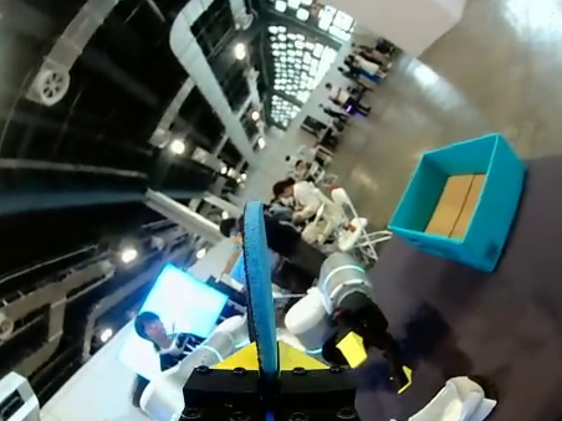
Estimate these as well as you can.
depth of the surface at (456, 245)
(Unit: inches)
18.2in or so.

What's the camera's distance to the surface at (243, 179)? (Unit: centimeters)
I'd estimate 744.7cm.

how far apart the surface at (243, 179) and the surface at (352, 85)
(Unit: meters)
I'd say 4.338m.

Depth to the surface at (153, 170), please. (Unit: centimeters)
I'd estimate 623.6cm.

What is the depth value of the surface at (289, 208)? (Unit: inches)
121.2in, roughly.

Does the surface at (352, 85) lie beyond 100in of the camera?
Yes.

